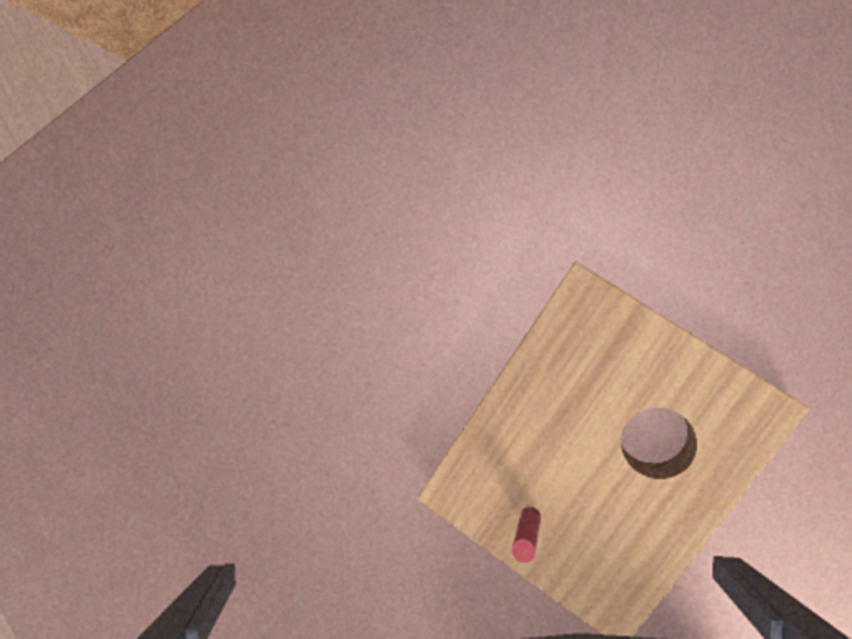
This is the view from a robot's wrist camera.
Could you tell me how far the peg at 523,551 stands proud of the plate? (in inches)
1
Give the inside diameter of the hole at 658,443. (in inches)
1
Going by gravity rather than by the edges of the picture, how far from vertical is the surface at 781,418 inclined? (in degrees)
90
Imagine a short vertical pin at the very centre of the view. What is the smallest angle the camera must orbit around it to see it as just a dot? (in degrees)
14
